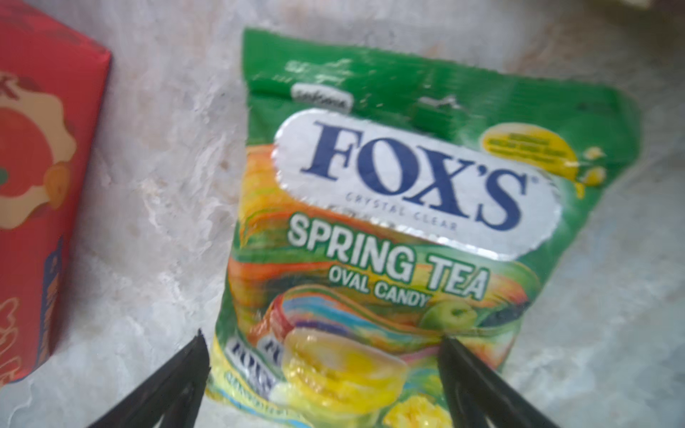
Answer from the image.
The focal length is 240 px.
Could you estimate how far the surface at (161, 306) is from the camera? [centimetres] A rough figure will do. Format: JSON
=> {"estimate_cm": 15}
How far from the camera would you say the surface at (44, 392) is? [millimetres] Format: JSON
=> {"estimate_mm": 184}
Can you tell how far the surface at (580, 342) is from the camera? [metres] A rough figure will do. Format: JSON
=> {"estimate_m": 0.10}
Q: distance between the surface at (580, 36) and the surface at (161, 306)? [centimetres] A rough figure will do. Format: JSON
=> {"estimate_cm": 23}
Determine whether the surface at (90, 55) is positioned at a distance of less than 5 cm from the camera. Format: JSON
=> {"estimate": false}
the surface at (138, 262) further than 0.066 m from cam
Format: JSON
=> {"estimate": true}
